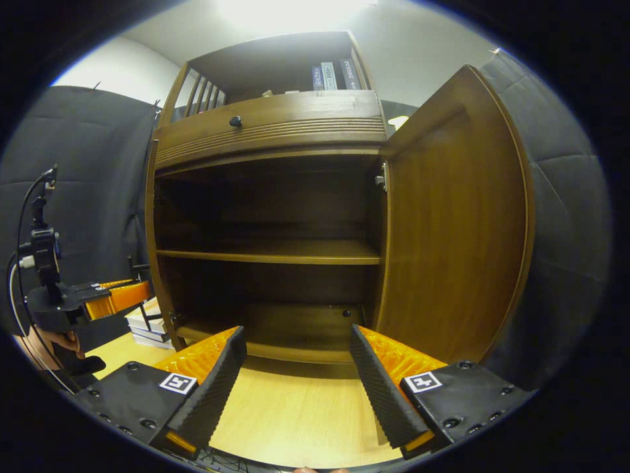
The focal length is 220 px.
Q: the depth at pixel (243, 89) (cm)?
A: 59.3 centimeters
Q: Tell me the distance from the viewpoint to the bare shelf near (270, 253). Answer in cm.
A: 41.3 centimeters
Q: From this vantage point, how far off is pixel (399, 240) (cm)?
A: 29.5 centimeters
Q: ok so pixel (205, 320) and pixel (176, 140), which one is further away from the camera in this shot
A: Pixel (205, 320)
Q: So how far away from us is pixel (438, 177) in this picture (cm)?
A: 18.1 centimeters
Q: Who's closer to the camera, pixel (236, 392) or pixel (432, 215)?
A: Pixel (432, 215)
